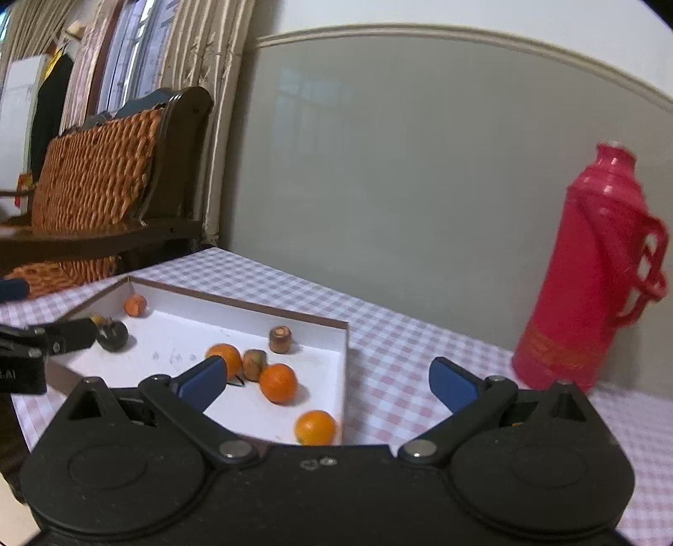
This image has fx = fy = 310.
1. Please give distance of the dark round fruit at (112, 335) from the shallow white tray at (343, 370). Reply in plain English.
My estimate is 269 mm.
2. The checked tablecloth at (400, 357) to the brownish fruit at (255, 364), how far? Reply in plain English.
About 205 mm apart.
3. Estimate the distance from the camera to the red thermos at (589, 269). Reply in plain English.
296 mm.
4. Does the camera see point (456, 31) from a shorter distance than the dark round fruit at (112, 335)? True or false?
False.
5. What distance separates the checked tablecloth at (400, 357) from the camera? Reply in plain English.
That's 418 mm.
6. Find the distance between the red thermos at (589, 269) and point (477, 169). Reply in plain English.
It's about 260 mm.
